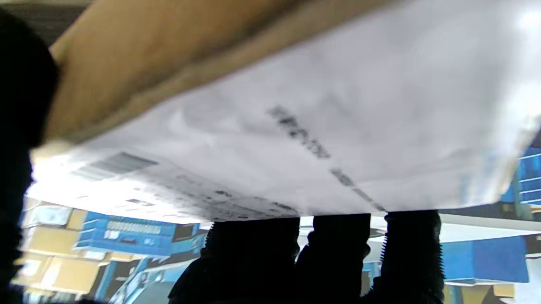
Need the farther of the spot at (471, 259) and the spot at (430, 250) from the camera.
Options: the spot at (471, 259) | the spot at (430, 250)
=> the spot at (471, 259)
How far does the camera sit from the spot at (437, 288)?
Options: 18.0 centimeters | 10.1 centimeters
=> 10.1 centimeters
What depth does the camera see the spot at (175, 258) at?
Options: 47.4 centimeters | 86.5 centimeters
=> 47.4 centimeters
is the camera less than 30 centimeters away from the spot at (473, 246)
Options: Yes | No
=> No
Measure the spot at (65, 274) to the spot at (430, 250), straight line.
Options: 61.1 centimeters | 39.7 centimeters
=> 61.1 centimeters
